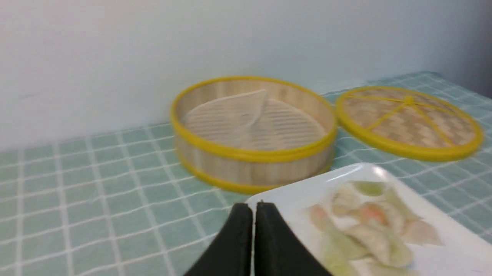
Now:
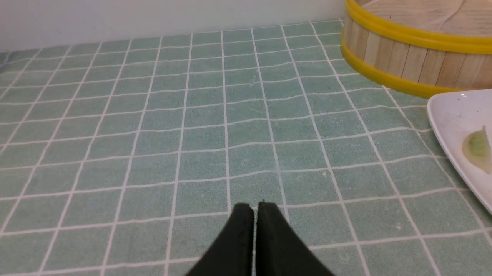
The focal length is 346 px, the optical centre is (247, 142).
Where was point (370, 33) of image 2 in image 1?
[195, 147]
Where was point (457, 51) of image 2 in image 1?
[260, 161]
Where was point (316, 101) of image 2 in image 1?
[157, 211]
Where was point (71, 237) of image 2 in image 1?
out of view
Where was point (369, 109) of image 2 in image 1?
[204, 213]
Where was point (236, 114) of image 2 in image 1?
[77, 241]
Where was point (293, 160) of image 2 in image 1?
out of view
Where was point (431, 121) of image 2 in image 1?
hidden
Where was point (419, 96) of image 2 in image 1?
[243, 193]
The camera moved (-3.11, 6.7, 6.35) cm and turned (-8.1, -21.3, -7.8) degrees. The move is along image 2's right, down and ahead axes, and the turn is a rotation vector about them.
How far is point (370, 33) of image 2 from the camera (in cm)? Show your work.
Same point in image 1: (195, 147)
Lens distortion: small
With the camera's turn undone = (195, 147) rotated by (8.1, 21.3, 7.8) degrees = (328, 99)
Parallax in y = 99 − 33 = 66 px
Pixels from centre = 99 − 142 = -43 px
Depth = (focal length × move down − pixels from centre × move ahead) / parallax = (346 × 6.7 − (-43) × 6.35) / 66 = (2318.2 − (-273.05)) / 66 = 2591.25 / 66 = 39.3 cm
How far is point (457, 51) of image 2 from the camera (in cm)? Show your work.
Same point in image 1: (260, 161)
Lens distortion: small
With the camera's turn undone = (260, 161) rotated by (8.1, 21.3, 7.8) degrees = (398, 122)
Parallax in y = 122 − 51 = 71 px
Pixels from centre = 122 − 142 = -20 px
Depth = (focal length × move down − pixels from centre × move ahead) / parallax = (346 × 6.7 − (-20) × 6.35) / 71 = (2318.2 − (-127)) / 71 = 2445.2 / 71 = 34.4 cm
